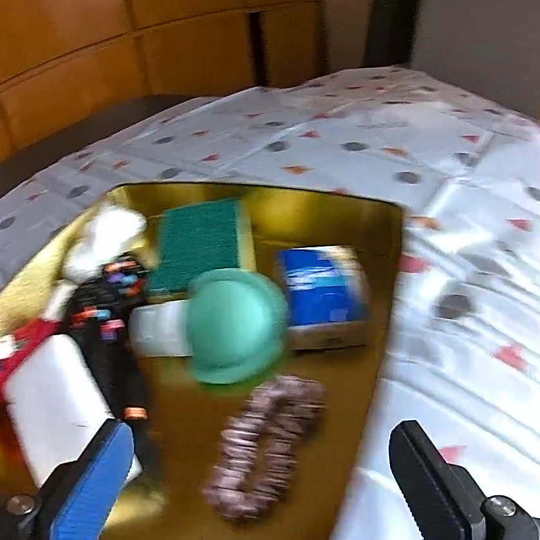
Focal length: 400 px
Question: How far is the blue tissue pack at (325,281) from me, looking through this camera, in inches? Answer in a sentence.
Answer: The depth of the blue tissue pack at (325,281) is 9.8 in.

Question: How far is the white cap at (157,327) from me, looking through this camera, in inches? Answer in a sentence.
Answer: The depth of the white cap at (157,327) is 9.3 in.

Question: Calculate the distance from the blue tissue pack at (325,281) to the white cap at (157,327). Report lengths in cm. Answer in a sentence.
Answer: The distance of the blue tissue pack at (325,281) from the white cap at (157,327) is about 10.9 cm.

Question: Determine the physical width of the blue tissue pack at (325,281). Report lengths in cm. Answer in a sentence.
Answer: A gripper closing on the blue tissue pack at (325,281) needs an opening of about 5.2 cm.

